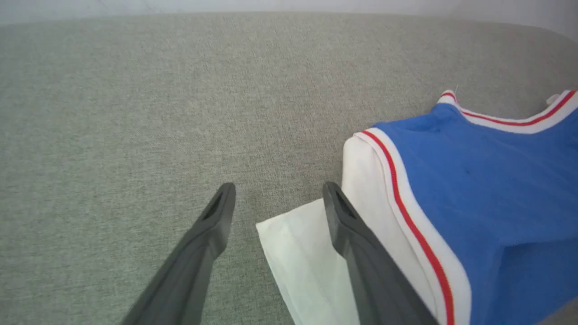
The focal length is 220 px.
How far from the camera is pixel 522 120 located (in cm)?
20.7

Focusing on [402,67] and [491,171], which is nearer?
[491,171]

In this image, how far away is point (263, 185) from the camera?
0.15m

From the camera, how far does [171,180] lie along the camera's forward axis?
5.69 inches

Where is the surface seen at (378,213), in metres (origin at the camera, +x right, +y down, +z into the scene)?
(0.055, 0.034, 0.132)

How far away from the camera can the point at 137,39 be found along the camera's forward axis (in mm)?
218

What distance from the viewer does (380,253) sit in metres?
0.07

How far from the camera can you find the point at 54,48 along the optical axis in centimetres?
20.2

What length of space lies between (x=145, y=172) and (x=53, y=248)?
0.206 feet

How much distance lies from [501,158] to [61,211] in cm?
30.9

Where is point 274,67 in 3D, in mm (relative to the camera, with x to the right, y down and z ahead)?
(-11, -84, 210)

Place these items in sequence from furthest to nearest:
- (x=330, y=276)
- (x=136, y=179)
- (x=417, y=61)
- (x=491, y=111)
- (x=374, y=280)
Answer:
(x=417, y=61), (x=491, y=111), (x=136, y=179), (x=330, y=276), (x=374, y=280)

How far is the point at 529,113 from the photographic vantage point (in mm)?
222

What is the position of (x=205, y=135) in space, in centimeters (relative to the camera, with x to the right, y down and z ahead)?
(-6.0, -1.6, 16.3)

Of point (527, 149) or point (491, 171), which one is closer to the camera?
point (491, 171)

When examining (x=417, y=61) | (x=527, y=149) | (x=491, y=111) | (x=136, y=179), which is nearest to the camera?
(x=136, y=179)

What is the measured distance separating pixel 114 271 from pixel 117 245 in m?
0.01

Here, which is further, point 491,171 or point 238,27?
point 238,27

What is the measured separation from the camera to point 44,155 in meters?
0.14

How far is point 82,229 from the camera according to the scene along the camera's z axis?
0.412 ft

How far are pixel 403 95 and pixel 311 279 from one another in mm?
180

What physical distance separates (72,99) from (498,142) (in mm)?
351

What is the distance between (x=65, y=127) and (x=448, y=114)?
11.67 inches
